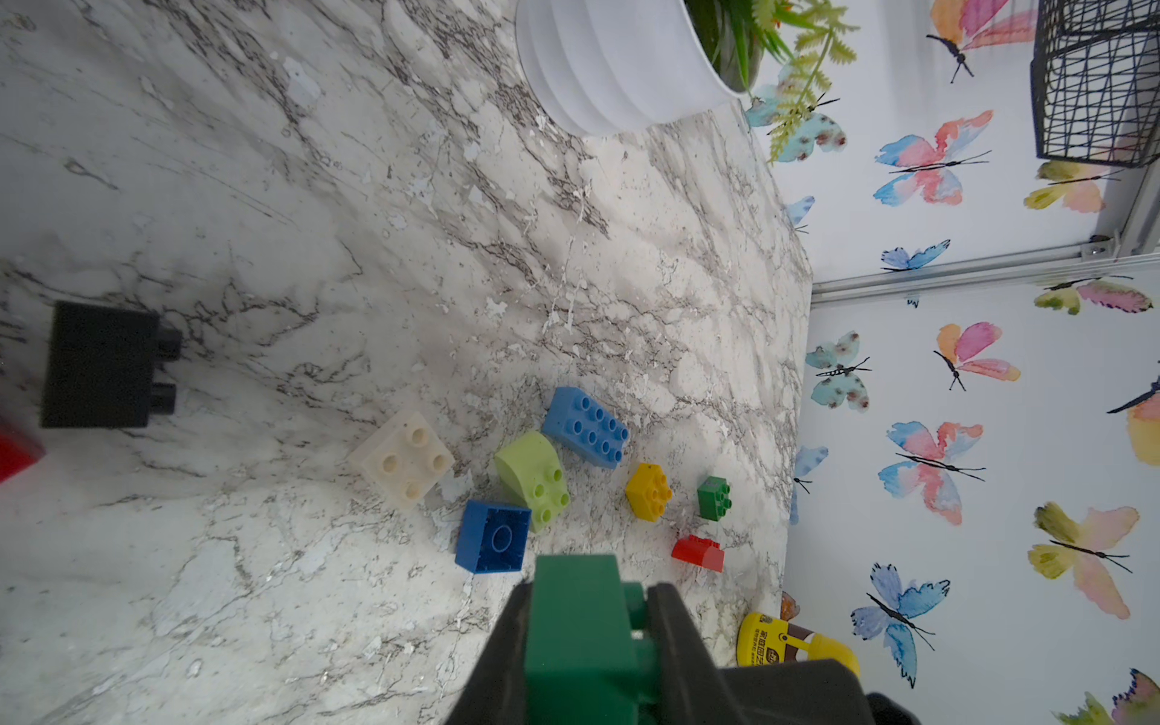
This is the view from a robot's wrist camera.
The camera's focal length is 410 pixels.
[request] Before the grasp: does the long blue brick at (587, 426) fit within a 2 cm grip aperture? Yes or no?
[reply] No.
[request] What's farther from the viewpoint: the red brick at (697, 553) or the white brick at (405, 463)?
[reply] The red brick.
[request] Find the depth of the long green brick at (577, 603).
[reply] 7.8 cm.
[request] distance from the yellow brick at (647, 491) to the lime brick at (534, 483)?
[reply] 12.5 cm.
